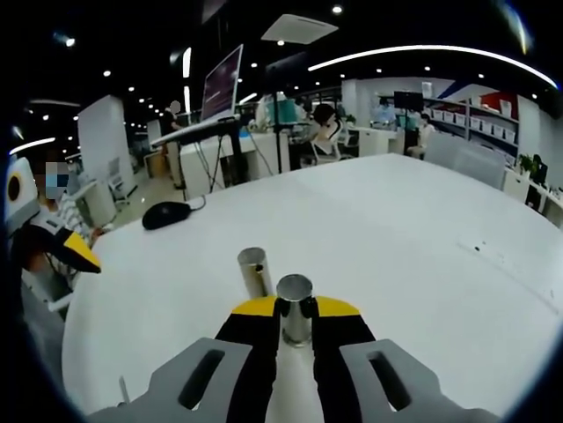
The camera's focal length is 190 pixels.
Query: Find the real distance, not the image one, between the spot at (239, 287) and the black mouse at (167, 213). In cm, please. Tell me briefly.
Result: The distance is about 22.9 cm.
